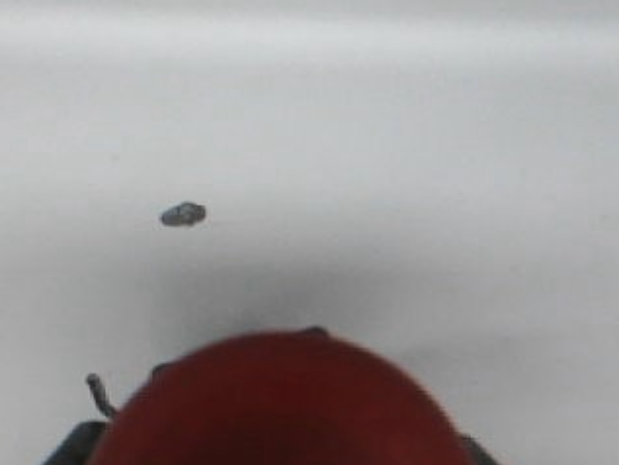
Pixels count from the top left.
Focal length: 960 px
Please report the distance between the lens and pixel <338, 34>. [inches] Just the number.
7.0
Which of these is closer to the viewer: pixel <272, 247> or pixel <303, 419>?
pixel <303, 419>
What is the depth value of pixel <407, 145> (inches)? Just the number.
6.8
Please determine whether pixel <196, 251> is closer to the camera than pixel <155, 434>.
no
If you stretched a string from pixel <407, 145> straight to pixel <196, 251>, how long would it be (inches)? Just the number.
1.7
What's the length of the vector from pixel <303, 419> to pixel <272, 247> (inches)? Just the number.
3.2
Camera distance of pixel <514, 141> (inches)? Just the number.
6.9
need distance pixel <514, 141> to pixel <155, 434>
[inches] Just the number.
4.1
